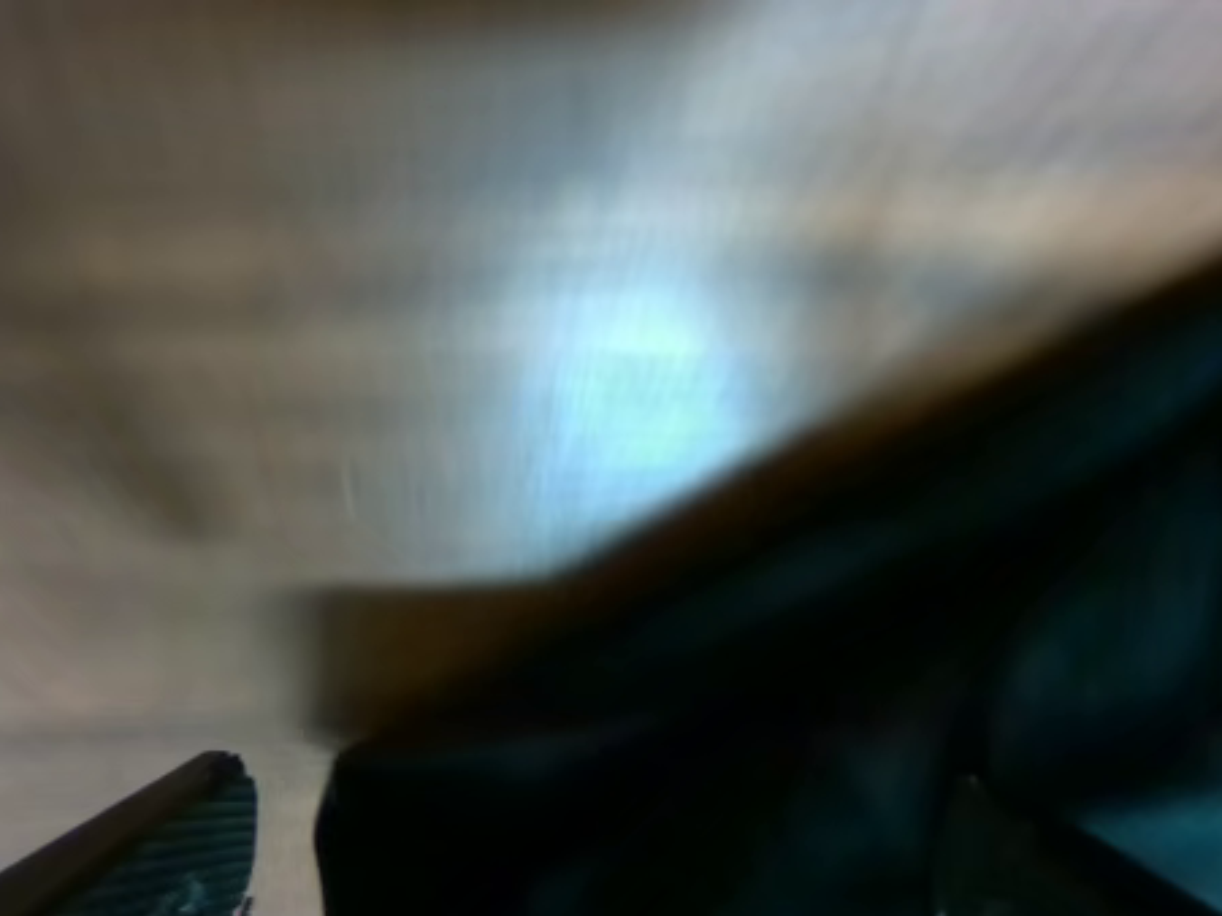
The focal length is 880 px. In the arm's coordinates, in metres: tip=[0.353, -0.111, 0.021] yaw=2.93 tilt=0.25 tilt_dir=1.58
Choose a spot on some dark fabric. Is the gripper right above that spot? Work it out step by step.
Dark fabric: pixel (879, 662)
Going straight down, the gripper lands at: (583, 596)
Error right in the picture ~ 0.041 m
Error up in the picture ~ -0.012 m
Picture right, in the arm's axes = (cos(yaw), sin(yaw)) = (cos(2.93), sin(2.93)) = (-0.978, 0.210)
Picture up, in the arm's axes = (-sin(yaw), cos(yaw)) = (-0.210, -0.978)
Move = error right * picture right + error up * picture up = 0.041 * (-0.978, 0.210) + (-0.012) * (-0.210, -0.978) = (-0.038, 0.020) m
Target = tip + move = (0.353, -0.111) + (-0.038, 0.020) = (0.315, -0.091) m
Length of the move = sqrt((-0.038)**2 + 0.020**2) = 0.043 m
Lined up (within 0.02 m)? 0.043 >= 0.02, so no
